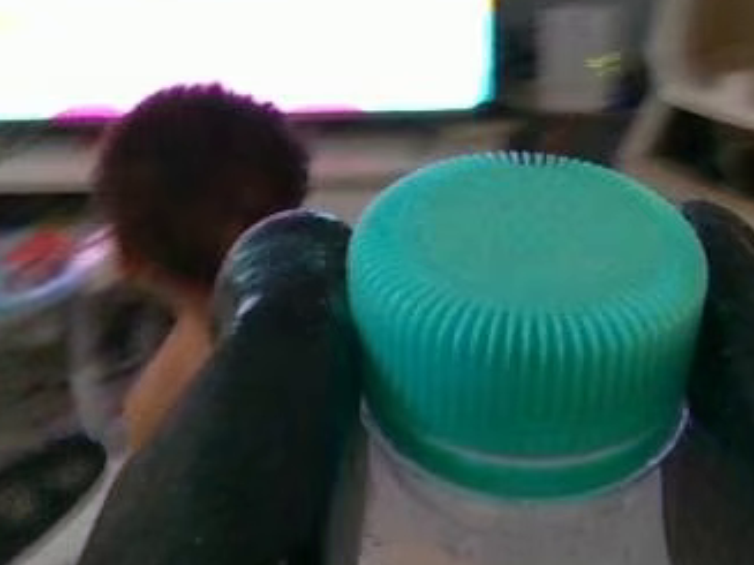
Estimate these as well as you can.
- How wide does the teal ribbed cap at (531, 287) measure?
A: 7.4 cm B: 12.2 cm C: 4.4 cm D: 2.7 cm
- D
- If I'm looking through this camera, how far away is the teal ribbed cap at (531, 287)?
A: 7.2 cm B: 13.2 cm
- A
